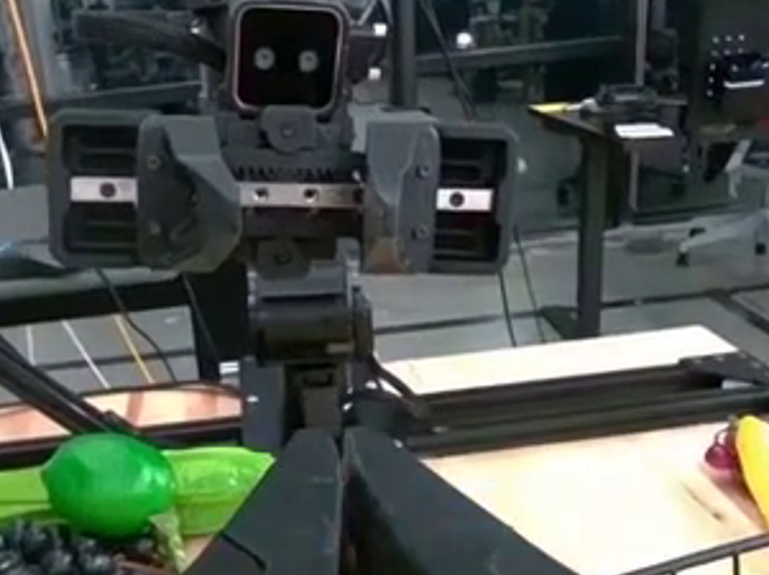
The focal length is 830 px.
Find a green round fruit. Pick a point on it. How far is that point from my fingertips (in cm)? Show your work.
Where the fingertips would meet: at (349, 461), depth ≈ 10.9 cm
Green round fruit: at (108, 474), depth ≈ 51.7 cm
Ahead = object depth - fingertip depth = 51.7 - 10.9 = 40.8 cm
Right of the fingertips ≈ -11.0 cm
Down from the fingertips ≈ 7.8 cm
Total distance = sqrt(ahead^2 + right^2 + down^2) = sqrt(40.8^2 + (-11.0)^2 + 7.8^2) = 43.0 cm
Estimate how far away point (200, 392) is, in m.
0.79
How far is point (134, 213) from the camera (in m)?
0.33
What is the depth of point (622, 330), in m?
2.81
